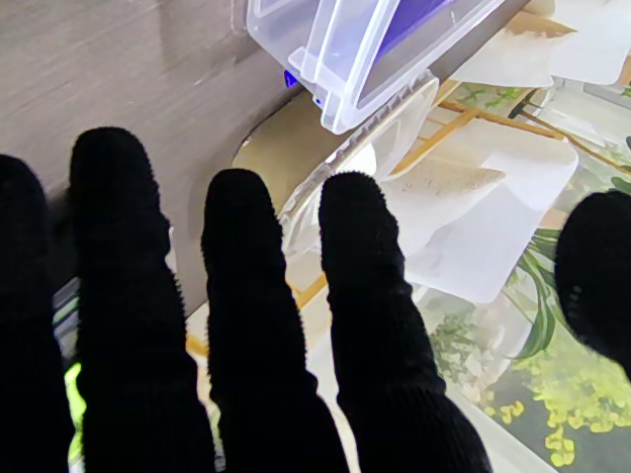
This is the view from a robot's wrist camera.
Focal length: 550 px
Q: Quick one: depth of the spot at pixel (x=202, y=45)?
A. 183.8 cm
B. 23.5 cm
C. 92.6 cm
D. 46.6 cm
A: B
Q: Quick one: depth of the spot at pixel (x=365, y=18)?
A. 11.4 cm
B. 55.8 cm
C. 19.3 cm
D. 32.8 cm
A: C
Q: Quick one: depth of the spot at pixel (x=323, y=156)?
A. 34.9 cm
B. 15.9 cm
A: A
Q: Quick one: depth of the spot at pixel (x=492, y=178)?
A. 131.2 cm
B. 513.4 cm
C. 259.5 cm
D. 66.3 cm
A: D
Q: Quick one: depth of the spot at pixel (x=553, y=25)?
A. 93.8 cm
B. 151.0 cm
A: A
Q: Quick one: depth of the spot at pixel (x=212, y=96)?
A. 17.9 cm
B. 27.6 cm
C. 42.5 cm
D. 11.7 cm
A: B
